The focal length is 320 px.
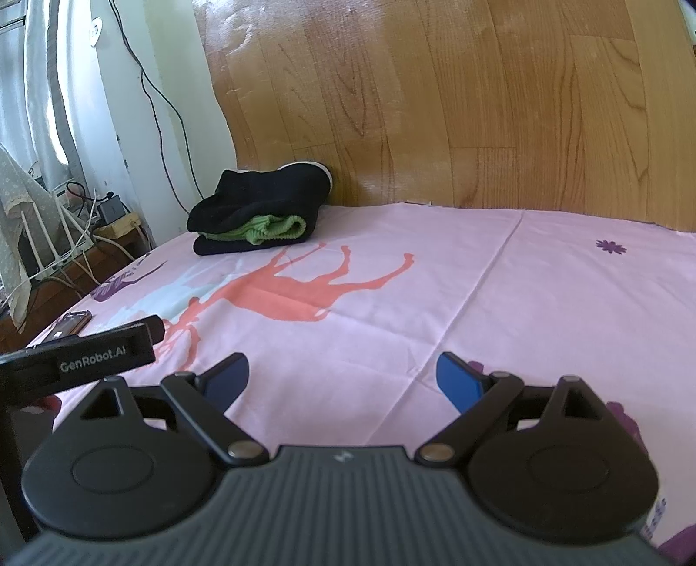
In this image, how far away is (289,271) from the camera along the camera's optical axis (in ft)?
0.979

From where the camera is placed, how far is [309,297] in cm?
24.8

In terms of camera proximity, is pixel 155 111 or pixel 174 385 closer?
pixel 174 385

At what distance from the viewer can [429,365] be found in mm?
160

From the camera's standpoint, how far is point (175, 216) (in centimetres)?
70.0

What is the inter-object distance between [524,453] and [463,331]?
5.08 inches

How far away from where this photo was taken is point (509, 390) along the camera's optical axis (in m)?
0.077

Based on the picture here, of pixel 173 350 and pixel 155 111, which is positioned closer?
pixel 173 350

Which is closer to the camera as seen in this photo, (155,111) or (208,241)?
(208,241)

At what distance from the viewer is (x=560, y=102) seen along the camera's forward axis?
0.221 metres

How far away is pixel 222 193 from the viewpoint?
0.425 metres

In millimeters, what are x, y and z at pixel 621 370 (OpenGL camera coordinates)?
(139, -41, -119)

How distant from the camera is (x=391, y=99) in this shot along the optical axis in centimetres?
34.1

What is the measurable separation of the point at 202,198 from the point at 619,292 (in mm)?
811

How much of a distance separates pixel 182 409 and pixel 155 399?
0.014 metres

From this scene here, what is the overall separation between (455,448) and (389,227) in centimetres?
30.6

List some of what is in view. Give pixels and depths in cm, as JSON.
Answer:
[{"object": "sheet", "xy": [522, 304], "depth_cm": 18.6}, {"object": "headboard", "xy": [435, 109], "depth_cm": 30.9}]

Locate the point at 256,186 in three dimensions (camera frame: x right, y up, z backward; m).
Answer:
(-0.128, 0.142, -0.415)
